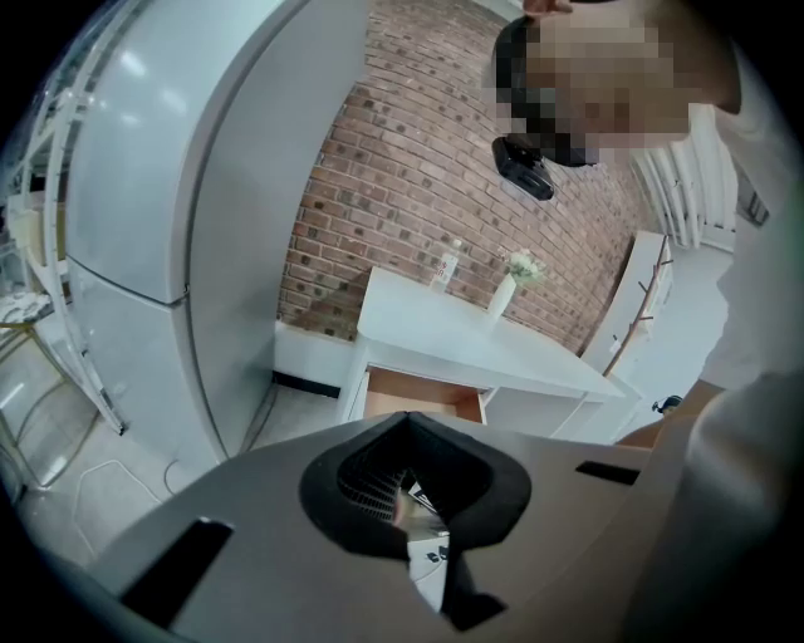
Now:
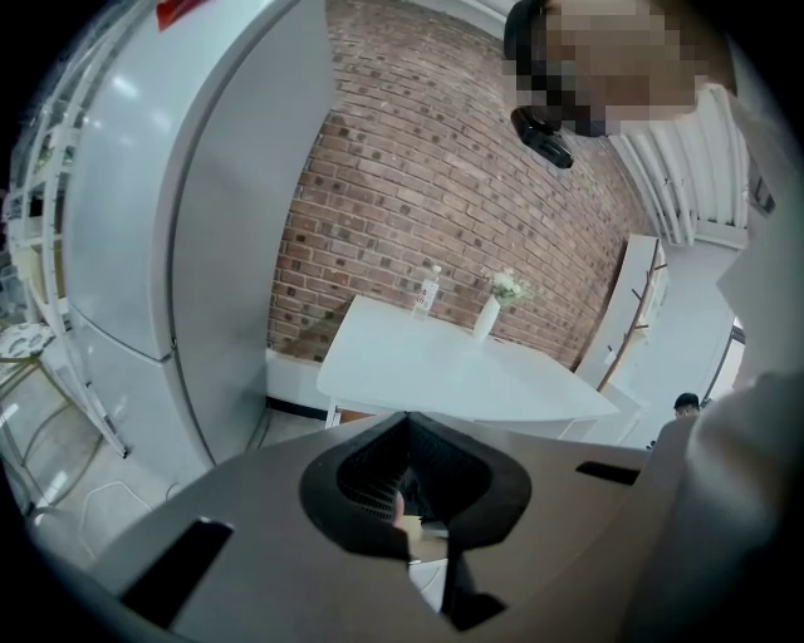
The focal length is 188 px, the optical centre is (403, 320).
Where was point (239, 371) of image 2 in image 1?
[249, 338]
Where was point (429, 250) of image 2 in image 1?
[448, 225]
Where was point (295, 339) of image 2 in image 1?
[307, 311]
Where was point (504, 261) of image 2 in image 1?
[519, 243]
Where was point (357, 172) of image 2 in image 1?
[380, 143]
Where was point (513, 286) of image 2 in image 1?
[529, 266]
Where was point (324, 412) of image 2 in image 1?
[335, 388]
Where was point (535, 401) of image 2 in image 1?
[554, 373]
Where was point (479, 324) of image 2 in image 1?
[493, 303]
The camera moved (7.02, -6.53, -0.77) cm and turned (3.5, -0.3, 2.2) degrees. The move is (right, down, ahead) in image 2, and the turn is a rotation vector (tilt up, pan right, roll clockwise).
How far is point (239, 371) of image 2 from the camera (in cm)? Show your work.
Match in image 1: (249, 338)
Lens distortion: too large to triangulate
Estimated depth ≈ 51.1 cm
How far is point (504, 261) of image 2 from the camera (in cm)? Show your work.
Match in image 1: (519, 243)
Lens distortion: too large to triangulate
Estimated depth ≈ 85.0 cm
